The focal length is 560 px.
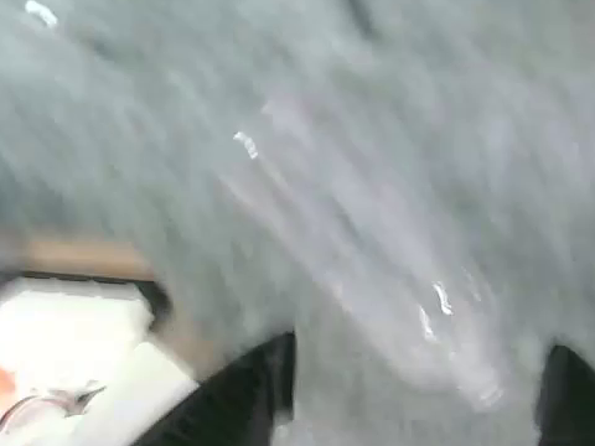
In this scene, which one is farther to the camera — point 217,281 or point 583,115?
point 217,281

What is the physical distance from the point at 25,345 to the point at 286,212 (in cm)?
10.9

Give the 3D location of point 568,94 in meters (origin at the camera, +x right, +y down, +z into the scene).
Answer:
(0.077, -0.036, 0.155)

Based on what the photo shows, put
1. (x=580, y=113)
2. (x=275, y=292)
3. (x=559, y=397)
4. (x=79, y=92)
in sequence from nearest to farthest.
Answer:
(x=559, y=397) → (x=580, y=113) → (x=79, y=92) → (x=275, y=292)

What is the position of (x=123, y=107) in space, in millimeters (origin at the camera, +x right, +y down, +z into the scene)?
(-54, -36, 183)

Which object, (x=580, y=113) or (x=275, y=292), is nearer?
(x=580, y=113)

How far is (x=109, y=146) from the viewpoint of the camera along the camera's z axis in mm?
190

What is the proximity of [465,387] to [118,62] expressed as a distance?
0.165 m

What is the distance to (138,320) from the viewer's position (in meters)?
0.217

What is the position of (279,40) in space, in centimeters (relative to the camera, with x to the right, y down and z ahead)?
(-0.5, -5.2, 16.4)

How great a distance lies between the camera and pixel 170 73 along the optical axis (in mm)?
175

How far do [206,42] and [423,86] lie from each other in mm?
65

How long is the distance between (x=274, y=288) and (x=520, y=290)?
8.6 centimetres

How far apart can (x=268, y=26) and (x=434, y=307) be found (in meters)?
0.107

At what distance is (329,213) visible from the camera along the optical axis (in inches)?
7.28

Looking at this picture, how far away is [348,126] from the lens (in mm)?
171

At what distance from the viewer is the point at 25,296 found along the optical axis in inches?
8.22

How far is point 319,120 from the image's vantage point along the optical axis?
6.77 inches

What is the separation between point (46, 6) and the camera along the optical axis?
0.175 meters

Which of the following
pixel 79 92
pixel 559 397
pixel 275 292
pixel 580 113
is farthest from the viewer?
pixel 275 292

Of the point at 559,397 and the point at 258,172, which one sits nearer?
the point at 559,397

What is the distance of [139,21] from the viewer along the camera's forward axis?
169 mm

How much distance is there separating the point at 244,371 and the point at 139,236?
107 millimetres
